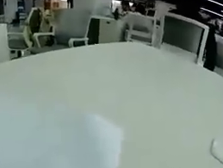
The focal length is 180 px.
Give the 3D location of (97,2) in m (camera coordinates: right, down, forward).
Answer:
(-0.281, -2.971, 6.131)

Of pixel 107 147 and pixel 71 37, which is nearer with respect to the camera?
pixel 107 147

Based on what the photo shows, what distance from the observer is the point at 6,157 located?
133mm

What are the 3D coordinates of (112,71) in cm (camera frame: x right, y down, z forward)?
(0.3, -2.6, 39.7)

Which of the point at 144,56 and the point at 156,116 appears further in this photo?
the point at 144,56

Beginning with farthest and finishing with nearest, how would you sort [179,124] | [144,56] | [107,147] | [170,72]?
[144,56] → [170,72] → [179,124] → [107,147]

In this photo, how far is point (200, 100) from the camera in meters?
0.36

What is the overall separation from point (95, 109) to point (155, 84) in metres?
0.18

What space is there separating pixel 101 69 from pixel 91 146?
247mm

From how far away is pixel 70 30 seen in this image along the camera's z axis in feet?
6.81

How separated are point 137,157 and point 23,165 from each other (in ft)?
0.36

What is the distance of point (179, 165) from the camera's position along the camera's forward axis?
170mm

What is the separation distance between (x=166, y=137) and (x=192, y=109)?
0.12m

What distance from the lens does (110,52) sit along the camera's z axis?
590mm

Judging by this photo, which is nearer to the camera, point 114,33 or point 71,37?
point 71,37

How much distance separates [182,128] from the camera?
0.783 ft

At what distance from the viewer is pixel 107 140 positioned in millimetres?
183

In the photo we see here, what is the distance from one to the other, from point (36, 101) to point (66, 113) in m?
0.05

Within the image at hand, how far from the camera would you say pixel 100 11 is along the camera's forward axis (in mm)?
6312

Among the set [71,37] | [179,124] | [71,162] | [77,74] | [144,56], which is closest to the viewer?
[71,162]

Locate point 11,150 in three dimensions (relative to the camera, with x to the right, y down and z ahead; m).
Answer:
(-0.092, 0.061, 0.142)

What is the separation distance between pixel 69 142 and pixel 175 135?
5.30 inches

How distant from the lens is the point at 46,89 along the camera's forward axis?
0.896 feet
